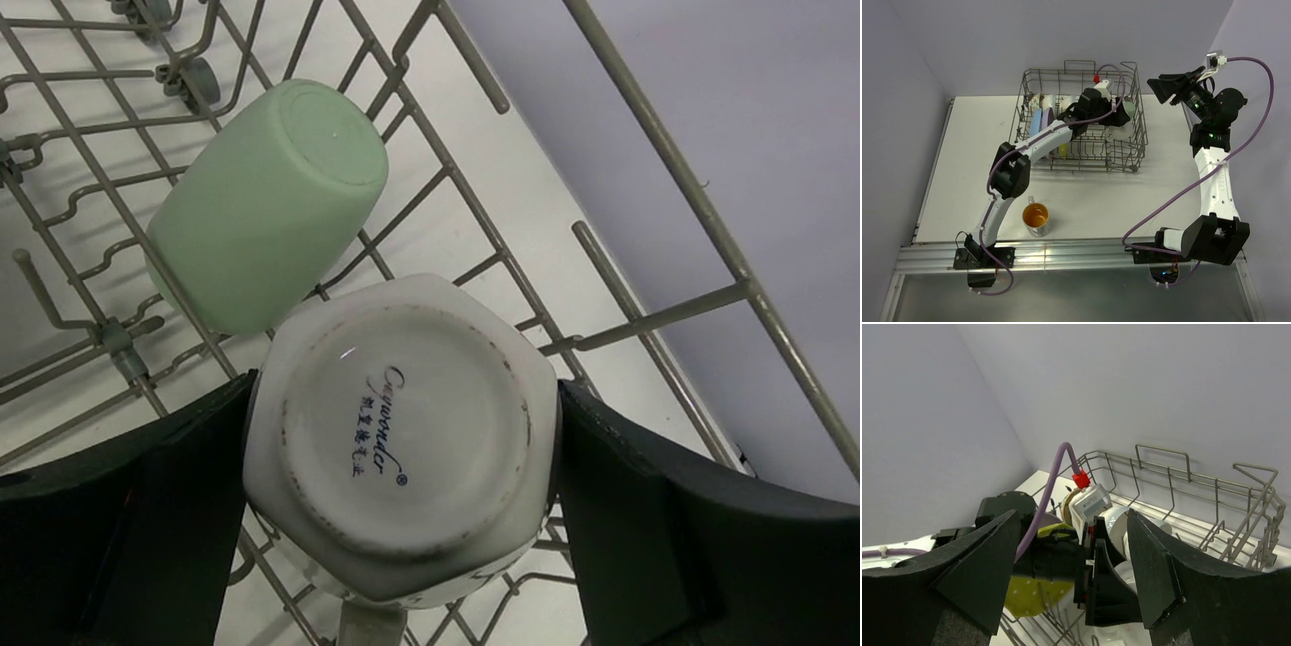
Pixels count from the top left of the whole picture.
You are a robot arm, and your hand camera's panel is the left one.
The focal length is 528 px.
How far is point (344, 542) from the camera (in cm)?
9.6
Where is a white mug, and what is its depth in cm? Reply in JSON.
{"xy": [403, 438], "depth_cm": 10.4}
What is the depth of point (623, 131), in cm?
47.3
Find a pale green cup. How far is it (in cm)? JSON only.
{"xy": [270, 202], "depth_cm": 19.7}
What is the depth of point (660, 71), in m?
0.428
